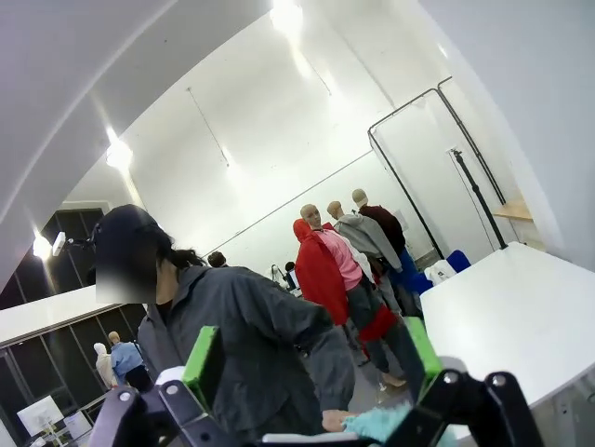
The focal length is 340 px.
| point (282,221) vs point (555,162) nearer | point (555,162) |
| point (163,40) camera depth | 1.37m |
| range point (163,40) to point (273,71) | 5.32m |
